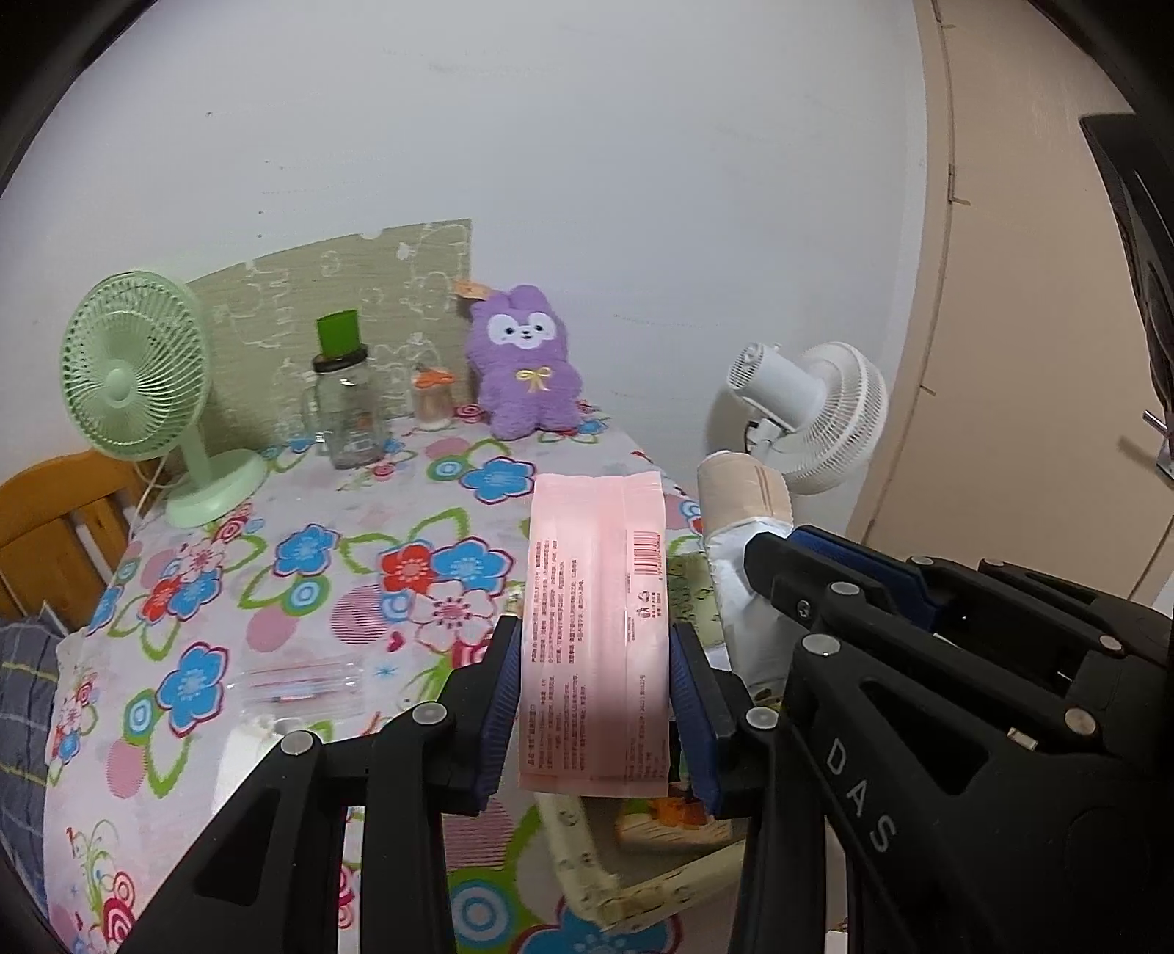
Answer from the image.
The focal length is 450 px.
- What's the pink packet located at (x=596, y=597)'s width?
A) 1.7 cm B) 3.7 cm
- B) 3.7 cm
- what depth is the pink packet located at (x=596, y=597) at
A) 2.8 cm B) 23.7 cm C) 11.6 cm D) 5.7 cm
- C) 11.6 cm
